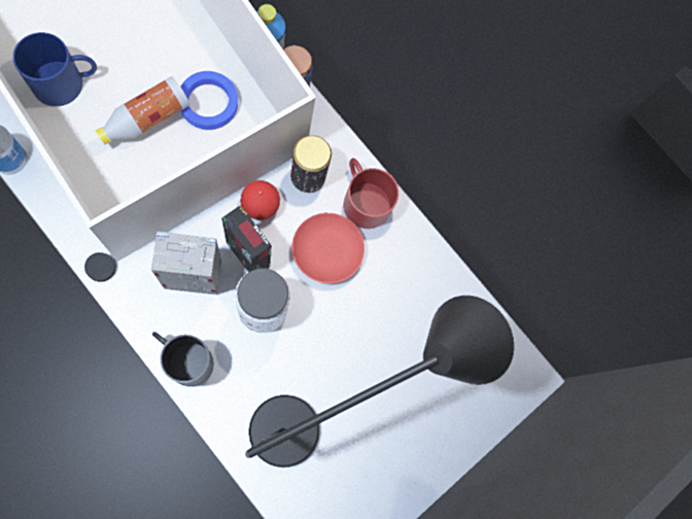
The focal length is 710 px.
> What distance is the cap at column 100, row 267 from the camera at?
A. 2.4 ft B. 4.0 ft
B
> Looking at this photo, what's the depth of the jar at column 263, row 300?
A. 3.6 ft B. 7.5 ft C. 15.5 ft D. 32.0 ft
A
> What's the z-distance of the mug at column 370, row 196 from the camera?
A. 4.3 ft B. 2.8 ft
A
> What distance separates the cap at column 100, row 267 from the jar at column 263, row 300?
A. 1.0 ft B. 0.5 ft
A
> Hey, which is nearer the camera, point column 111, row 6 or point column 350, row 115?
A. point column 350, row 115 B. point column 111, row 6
B
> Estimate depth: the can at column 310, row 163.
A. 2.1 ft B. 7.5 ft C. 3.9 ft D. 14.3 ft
C
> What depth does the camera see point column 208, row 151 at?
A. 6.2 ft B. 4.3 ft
B
